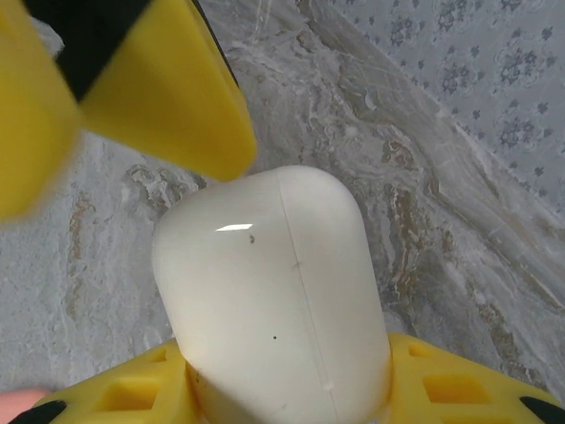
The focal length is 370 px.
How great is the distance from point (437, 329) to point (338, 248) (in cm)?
34.9

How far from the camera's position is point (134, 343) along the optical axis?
0.304 meters

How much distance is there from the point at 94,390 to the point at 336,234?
52mm

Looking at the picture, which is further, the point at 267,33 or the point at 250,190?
the point at 267,33

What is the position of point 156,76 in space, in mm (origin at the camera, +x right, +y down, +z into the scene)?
(-30, -32, 88)

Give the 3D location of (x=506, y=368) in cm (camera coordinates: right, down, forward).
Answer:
(22.0, 15.4, 36.0)

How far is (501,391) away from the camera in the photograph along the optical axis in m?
0.063

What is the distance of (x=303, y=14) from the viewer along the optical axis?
609mm

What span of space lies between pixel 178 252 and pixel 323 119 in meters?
0.446

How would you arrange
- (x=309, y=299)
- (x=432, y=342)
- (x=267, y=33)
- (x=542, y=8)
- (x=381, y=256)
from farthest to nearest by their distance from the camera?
(x=267, y=33) > (x=542, y=8) > (x=381, y=256) > (x=432, y=342) > (x=309, y=299)

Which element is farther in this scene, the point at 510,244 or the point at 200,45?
the point at 510,244

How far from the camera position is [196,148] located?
0.098m

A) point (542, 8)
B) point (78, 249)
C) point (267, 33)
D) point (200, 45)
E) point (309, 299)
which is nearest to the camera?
point (309, 299)

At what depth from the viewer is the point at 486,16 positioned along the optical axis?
47.8cm

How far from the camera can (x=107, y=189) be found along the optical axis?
371 mm

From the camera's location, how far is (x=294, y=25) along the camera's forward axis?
0.587m

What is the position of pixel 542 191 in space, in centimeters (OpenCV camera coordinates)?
(36.1, -2.8, 51.0)

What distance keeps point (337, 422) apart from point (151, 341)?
0.275 metres

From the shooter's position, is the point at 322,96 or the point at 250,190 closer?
the point at 250,190

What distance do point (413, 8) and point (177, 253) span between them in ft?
2.002

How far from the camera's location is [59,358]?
287 millimetres

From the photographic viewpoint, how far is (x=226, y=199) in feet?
0.231

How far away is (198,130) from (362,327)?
0.062 meters
